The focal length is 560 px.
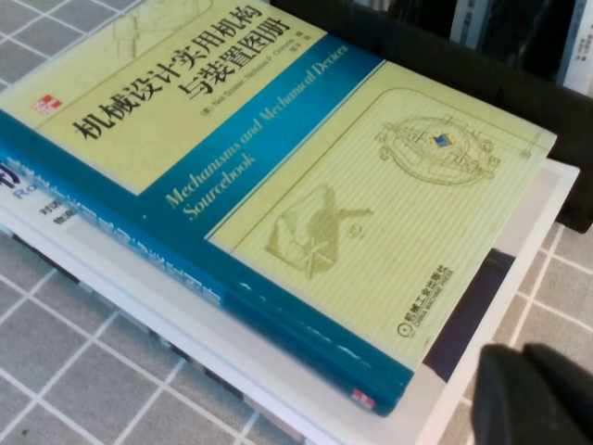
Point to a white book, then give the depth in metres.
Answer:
(519, 269), 0.290 metres

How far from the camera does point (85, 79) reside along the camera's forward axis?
1.046 feet

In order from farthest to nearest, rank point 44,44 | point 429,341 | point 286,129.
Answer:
1. point 44,44
2. point 286,129
3. point 429,341

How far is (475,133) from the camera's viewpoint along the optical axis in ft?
1.042

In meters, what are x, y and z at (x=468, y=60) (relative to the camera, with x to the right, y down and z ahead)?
(0.105, -0.099, 0.328)

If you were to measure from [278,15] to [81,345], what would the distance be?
0.777ft

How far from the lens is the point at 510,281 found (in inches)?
11.24

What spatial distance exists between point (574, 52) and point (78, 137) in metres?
0.274

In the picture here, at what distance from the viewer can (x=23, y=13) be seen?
17.11 inches

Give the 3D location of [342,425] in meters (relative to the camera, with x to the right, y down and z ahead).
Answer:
(0.022, 0.082, 0.235)

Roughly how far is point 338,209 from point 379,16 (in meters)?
0.141

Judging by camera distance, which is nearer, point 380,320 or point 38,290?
point 380,320

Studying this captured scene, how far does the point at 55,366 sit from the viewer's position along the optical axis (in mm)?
291

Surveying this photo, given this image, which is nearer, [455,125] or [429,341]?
[429,341]

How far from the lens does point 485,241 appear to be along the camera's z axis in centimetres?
27.3

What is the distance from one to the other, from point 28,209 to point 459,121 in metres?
0.238

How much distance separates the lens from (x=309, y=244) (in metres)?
0.264

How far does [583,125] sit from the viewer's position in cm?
30.9
